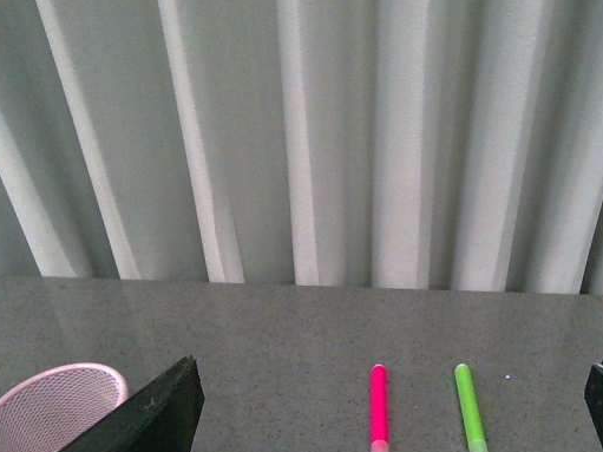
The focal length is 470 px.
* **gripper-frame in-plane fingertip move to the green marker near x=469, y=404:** 10.6 cm right / 26.5 cm down
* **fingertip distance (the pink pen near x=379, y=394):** 37.1 cm
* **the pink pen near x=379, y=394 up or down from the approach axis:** down
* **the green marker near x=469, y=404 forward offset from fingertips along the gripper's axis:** 24.5 cm
